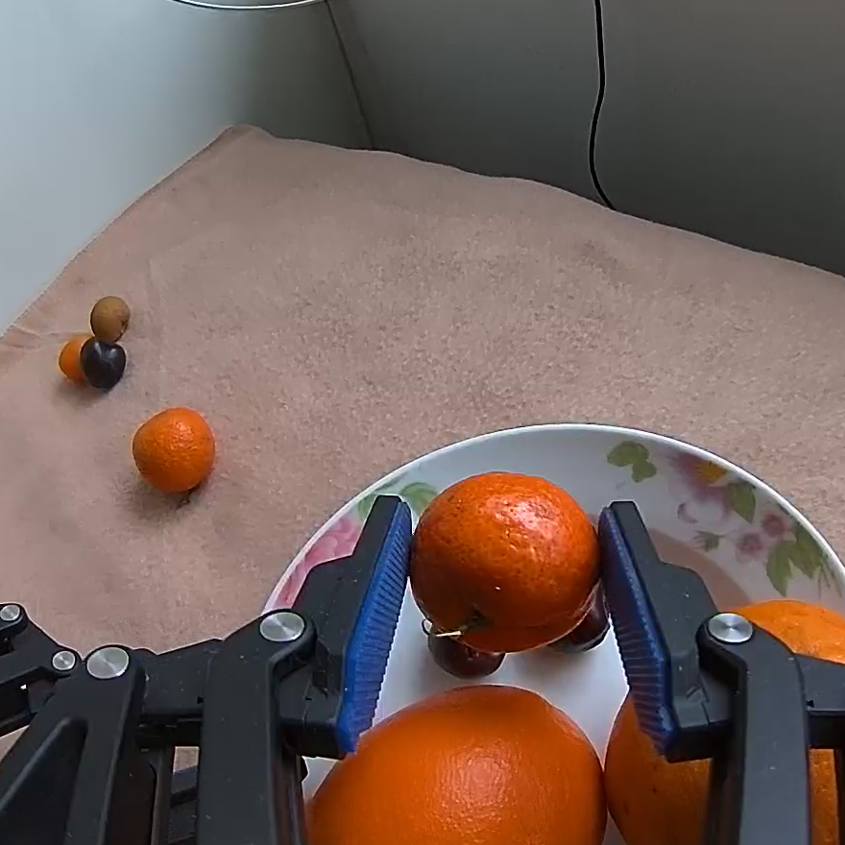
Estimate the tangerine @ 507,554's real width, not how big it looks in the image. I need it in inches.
1.4 inches
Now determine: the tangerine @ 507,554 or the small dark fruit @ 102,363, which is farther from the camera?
The small dark fruit
